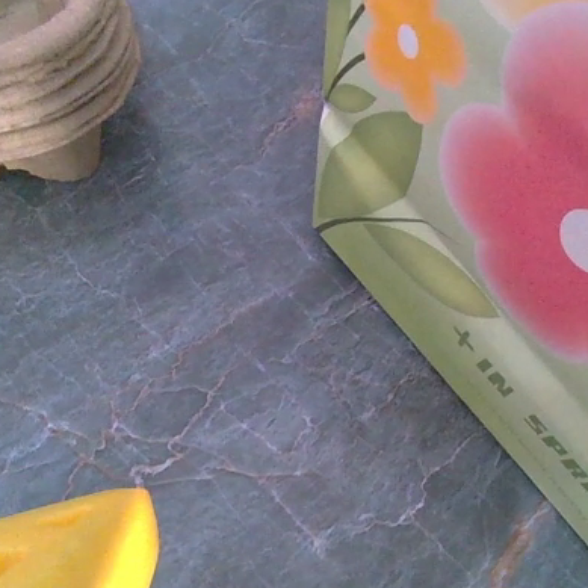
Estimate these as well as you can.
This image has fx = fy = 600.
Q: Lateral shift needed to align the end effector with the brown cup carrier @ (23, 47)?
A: 9.0 centimetres to the left.
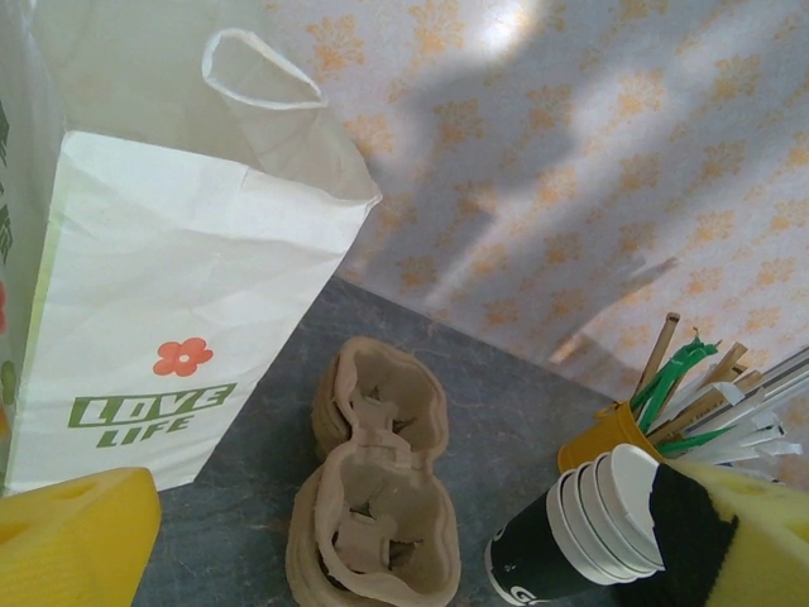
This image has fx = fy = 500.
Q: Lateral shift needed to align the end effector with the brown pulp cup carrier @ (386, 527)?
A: 1.3 centimetres to the left.
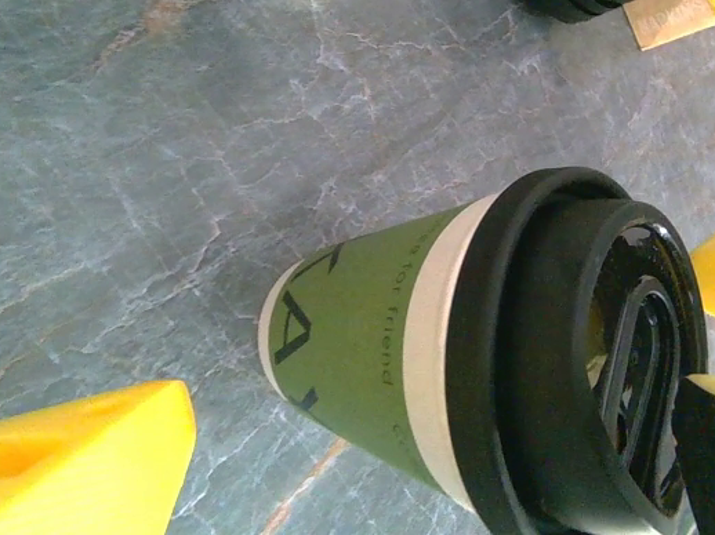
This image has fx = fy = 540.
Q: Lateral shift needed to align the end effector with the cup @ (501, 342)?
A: 1.3 centimetres to the right.
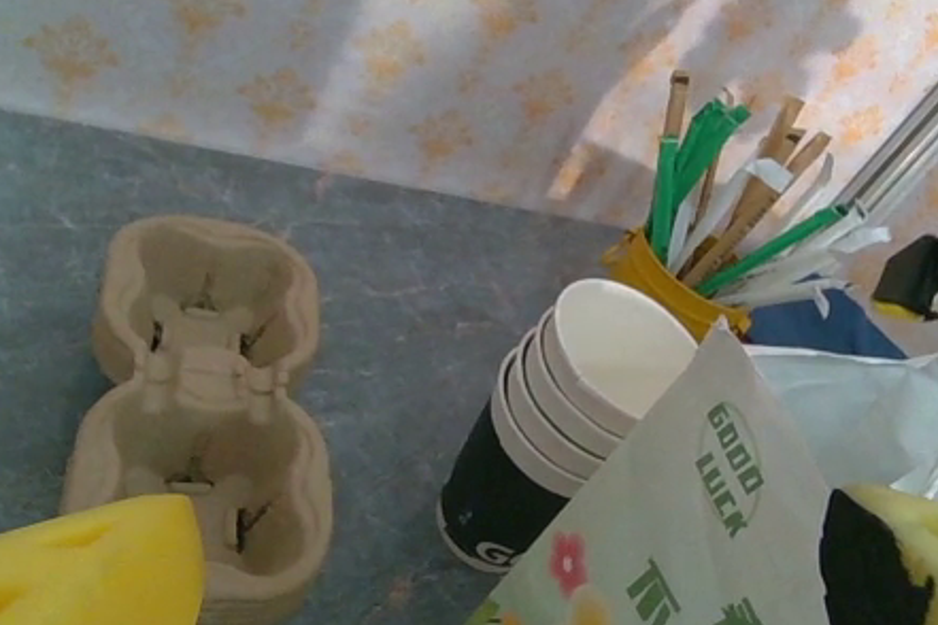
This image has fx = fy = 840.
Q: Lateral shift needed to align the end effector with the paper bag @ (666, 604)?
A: 4.8 centimetres to the right.
